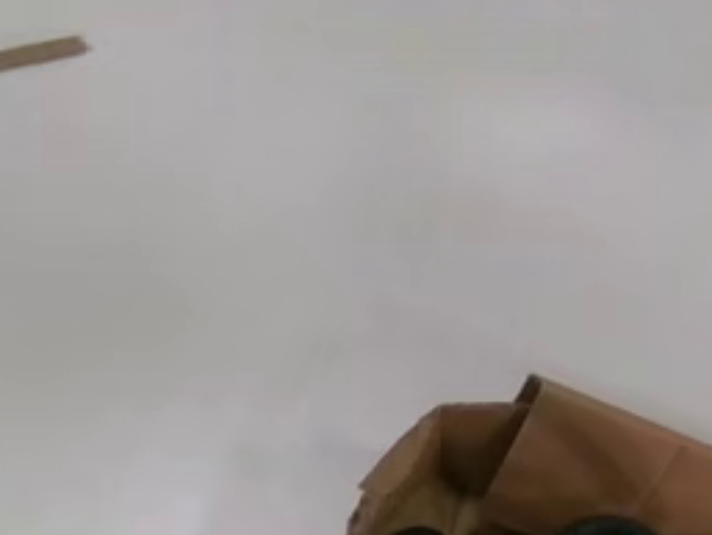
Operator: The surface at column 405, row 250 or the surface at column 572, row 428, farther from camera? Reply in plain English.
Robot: Comparing the surface at column 405, row 250 with the surface at column 572, row 428, the object at greater depth is the surface at column 405, row 250.
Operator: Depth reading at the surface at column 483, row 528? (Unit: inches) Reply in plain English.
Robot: The surface at column 483, row 528 appears at a camera distance of 12.4 inches.
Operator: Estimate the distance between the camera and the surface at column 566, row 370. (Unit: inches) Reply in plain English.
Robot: Relative to the camera, the surface at column 566, row 370 sits at a depth of 14.0 inches.
